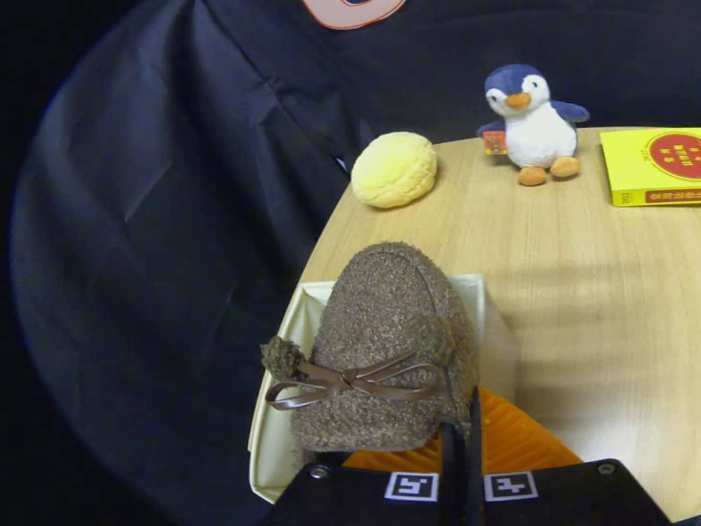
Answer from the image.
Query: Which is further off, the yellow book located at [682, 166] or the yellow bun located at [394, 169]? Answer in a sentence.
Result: Of the yellow book located at [682, 166] and the yellow bun located at [394, 169], the one sitting further away is the yellow bun.
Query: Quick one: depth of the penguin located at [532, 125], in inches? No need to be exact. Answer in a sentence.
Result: The distance between the lens and the penguin located at [532, 125] is 15 in.
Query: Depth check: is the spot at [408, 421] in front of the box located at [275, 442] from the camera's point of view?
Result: yes
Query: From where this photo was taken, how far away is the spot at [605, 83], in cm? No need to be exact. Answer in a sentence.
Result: Looking through the camera, the spot at [605, 83] is about 37 cm away.
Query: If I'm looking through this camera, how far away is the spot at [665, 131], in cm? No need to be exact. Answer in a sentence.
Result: From where the picture was taken, the spot at [665, 131] is about 27 cm away.
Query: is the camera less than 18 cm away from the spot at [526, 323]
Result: no
